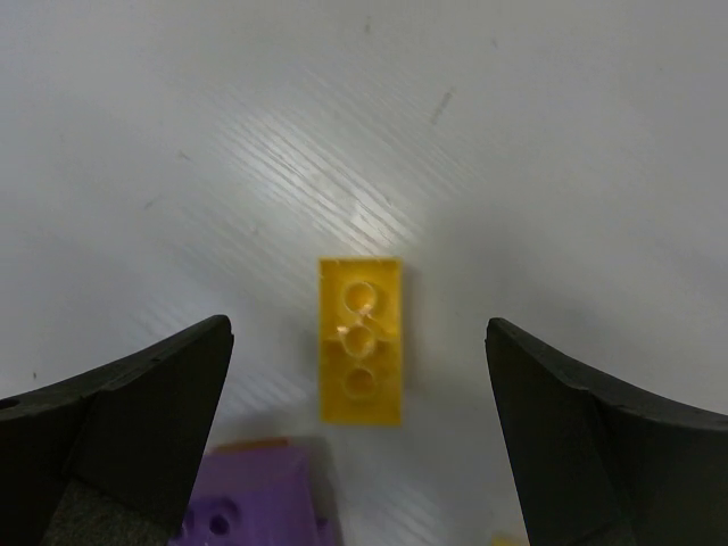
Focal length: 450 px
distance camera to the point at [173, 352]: 108 mm
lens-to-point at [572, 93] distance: 175 mm
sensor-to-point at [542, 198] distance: 177 mm
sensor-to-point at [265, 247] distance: 190 mm
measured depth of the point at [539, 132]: 177 mm
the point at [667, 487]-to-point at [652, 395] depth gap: 26 mm
